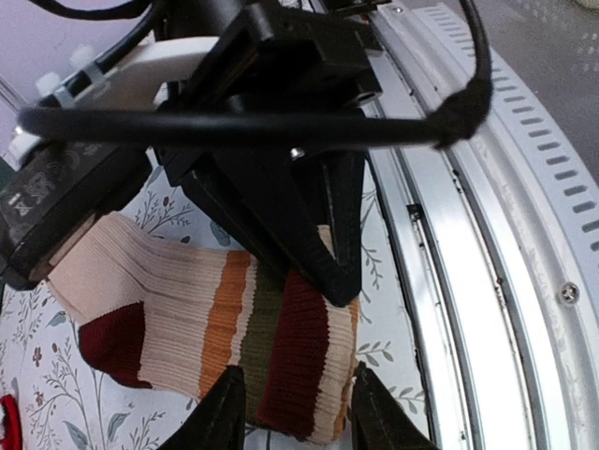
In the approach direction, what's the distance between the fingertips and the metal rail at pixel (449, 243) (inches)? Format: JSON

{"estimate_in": 2.4}

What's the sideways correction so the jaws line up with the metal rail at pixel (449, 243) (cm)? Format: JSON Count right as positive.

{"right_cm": 7.3}

